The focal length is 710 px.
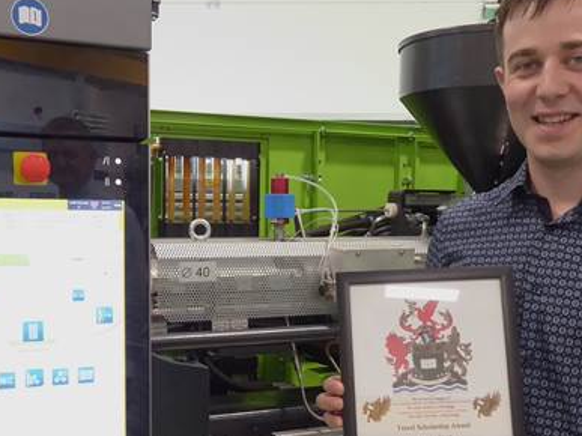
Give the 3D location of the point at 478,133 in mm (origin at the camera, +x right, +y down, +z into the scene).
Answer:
(424, -192, 1584)

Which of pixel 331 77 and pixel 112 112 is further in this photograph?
pixel 331 77

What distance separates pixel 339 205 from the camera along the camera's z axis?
10.00 ft

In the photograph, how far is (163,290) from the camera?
4.59 feet

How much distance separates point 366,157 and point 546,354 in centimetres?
213

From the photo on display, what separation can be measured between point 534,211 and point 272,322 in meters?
0.71

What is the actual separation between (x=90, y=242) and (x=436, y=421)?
523mm

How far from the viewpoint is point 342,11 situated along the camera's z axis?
4.50 metres

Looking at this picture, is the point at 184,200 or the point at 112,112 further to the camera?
the point at 184,200

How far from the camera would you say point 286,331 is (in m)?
1.45

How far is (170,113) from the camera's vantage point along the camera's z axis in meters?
2.68

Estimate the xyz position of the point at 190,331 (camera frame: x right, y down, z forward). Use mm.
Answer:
(-205, 233, 1458)

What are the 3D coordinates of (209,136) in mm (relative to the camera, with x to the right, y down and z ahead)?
(-311, -315, 2780)

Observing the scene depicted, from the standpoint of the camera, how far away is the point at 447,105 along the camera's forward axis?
1593 millimetres

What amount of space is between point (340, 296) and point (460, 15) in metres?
3.87

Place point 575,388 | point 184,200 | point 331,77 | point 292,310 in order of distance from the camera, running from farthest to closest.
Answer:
1. point 331,77
2. point 184,200
3. point 292,310
4. point 575,388

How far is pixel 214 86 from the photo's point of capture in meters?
4.46

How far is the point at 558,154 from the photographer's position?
97 cm

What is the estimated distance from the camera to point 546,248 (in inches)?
38.9

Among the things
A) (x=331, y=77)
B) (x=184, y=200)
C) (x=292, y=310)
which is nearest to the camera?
(x=292, y=310)

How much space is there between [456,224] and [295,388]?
809 millimetres

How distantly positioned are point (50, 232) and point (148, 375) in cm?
23

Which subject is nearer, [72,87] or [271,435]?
[72,87]
